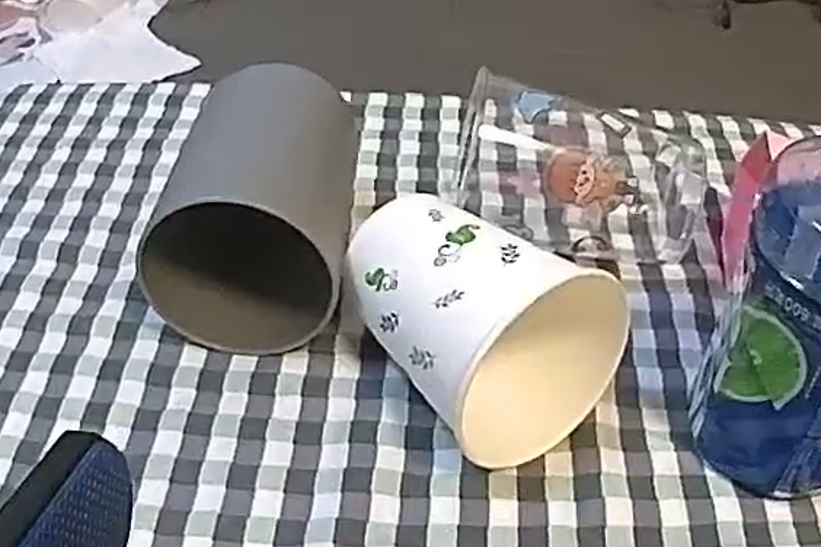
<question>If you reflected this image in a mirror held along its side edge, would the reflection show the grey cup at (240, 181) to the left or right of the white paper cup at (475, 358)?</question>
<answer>right</answer>
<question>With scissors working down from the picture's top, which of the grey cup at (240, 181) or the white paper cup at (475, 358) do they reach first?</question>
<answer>the grey cup</answer>
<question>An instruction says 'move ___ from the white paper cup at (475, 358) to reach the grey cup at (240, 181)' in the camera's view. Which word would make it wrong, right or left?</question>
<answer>right</answer>
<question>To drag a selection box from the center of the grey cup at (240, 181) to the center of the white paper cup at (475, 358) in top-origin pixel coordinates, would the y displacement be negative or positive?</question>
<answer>positive</answer>
